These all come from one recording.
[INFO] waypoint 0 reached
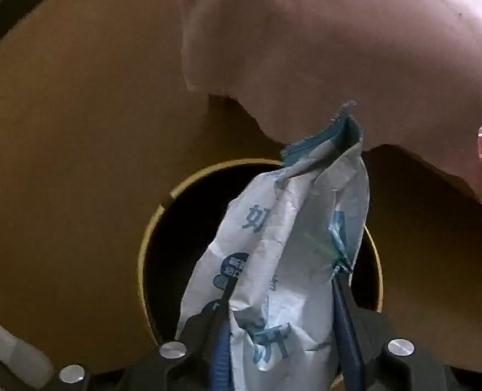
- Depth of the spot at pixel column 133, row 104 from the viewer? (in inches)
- 24.3 inches
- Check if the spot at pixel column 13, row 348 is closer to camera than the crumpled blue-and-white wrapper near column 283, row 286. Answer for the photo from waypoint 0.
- no
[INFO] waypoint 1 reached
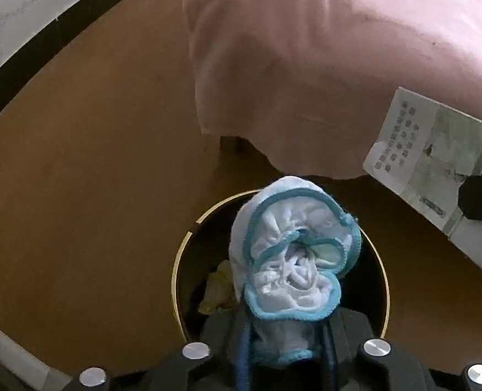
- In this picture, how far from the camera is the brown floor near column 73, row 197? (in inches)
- 24.1 inches
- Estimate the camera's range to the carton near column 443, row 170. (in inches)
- 5.6 inches
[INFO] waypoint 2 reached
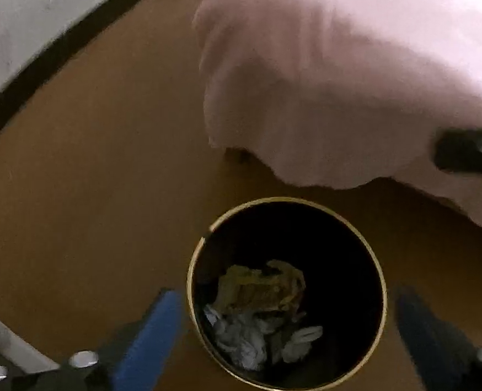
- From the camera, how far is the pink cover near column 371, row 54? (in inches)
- 14.2 inches
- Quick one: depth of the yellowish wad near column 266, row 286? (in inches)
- 21.9 inches
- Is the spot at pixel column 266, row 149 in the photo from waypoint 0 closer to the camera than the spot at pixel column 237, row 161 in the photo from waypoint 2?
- yes
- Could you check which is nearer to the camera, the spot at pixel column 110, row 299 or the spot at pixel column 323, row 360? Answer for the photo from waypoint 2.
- the spot at pixel column 323, row 360
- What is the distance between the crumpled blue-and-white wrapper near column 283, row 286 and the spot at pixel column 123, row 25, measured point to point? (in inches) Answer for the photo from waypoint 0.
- 30.3 inches
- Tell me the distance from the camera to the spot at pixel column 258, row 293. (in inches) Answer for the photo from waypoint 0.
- 4.0 inches
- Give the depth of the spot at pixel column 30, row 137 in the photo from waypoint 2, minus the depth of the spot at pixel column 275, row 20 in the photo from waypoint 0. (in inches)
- 16.0 inches
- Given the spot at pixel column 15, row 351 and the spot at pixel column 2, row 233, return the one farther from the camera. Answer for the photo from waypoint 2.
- the spot at pixel column 2, row 233
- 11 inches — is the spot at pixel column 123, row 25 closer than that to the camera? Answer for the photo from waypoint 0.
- no
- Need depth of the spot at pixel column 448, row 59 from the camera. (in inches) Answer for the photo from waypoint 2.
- 14.7 inches
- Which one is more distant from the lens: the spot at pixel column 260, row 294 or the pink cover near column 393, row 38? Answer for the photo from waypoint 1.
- the pink cover near column 393, row 38
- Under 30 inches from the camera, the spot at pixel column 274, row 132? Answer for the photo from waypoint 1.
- yes
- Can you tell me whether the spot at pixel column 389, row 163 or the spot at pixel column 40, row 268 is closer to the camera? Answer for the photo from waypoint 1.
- the spot at pixel column 389, row 163
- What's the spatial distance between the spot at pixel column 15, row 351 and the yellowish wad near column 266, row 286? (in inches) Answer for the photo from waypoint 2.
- 18.7 inches
